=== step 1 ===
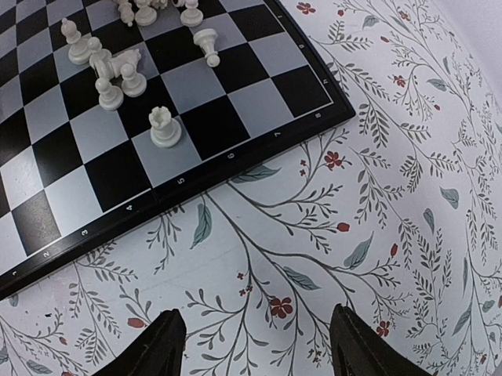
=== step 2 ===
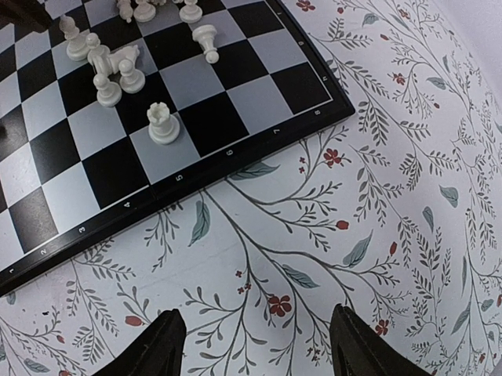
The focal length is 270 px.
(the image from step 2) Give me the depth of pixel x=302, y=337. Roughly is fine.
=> The depth at pixel x=302, y=337 is 160 millimetres.
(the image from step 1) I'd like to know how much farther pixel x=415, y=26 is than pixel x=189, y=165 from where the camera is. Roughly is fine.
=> From the viewpoint, pixel x=415, y=26 is farther than pixel x=189, y=165 by approximately 82 millimetres.
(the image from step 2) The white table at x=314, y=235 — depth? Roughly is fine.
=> The depth at the white table at x=314, y=235 is 170 millimetres.
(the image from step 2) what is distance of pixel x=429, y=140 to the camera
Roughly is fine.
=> Pixel x=429, y=140 lies at roughly 202 millimetres from the camera.
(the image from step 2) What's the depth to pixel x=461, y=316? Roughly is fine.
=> Along the camera's viewing axis, pixel x=461, y=316 is 189 millimetres out.
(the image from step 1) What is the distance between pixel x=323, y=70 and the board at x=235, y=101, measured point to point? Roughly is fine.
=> As the crow flies, pixel x=323, y=70 to the board at x=235, y=101 is 70 millimetres.
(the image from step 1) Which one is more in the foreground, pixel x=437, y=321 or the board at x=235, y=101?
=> Comparing how far pixel x=437, y=321 and the board at x=235, y=101 are from the camera, the nearer is the board at x=235, y=101.
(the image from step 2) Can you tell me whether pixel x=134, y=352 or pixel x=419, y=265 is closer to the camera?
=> Between pixel x=134, y=352 and pixel x=419, y=265, the lens is nearest to pixel x=134, y=352.
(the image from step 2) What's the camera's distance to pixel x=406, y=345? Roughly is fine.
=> From the lens, pixel x=406, y=345 is about 174 millimetres away.
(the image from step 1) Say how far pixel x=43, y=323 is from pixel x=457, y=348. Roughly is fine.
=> The distance from pixel x=43, y=323 to pixel x=457, y=348 is 366 millimetres.
